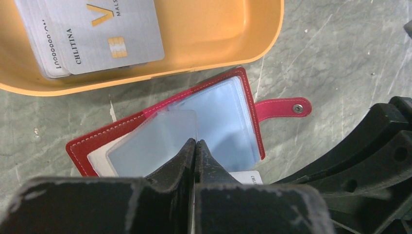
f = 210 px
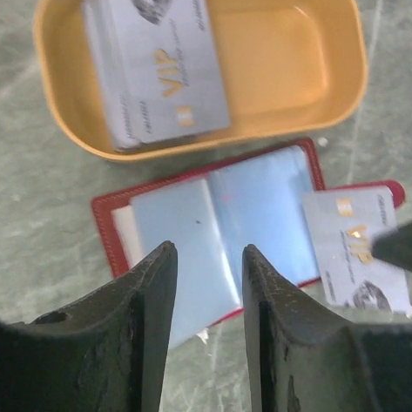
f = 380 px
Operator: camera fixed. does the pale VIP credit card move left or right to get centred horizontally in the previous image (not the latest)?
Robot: Right.
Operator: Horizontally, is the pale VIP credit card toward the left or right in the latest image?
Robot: Right.
